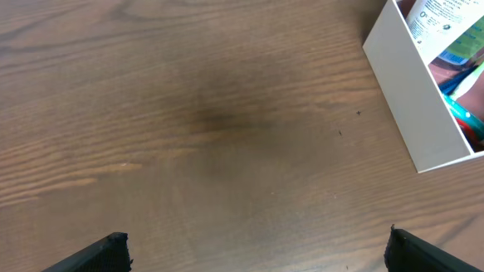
Operator: Is the green toothbrush leftward or rightward of the gripper?
Robot: Right, I think.
Operator: Quick one: depth of the green toothbrush?
Robot: Looks like 0.338 metres.
